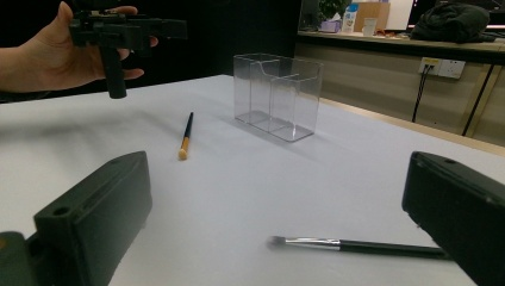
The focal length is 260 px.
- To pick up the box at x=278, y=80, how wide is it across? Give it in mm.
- Approximately 130 mm.
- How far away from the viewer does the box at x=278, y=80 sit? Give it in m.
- I'd say 0.335 m.
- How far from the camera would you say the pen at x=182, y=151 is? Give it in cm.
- The depth is 30.7 cm.
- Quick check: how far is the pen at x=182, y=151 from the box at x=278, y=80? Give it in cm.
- It comes to 15.0 cm.
